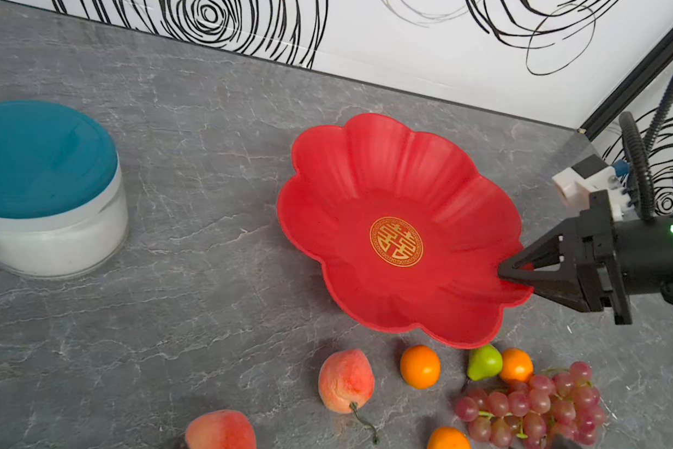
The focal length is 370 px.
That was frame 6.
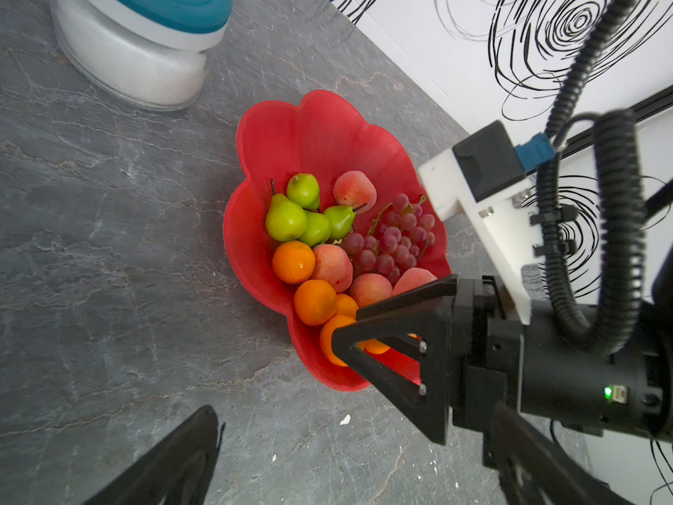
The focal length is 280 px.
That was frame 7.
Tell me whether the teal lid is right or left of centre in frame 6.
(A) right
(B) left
(B) left
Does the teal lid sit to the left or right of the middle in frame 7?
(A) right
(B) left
(B) left
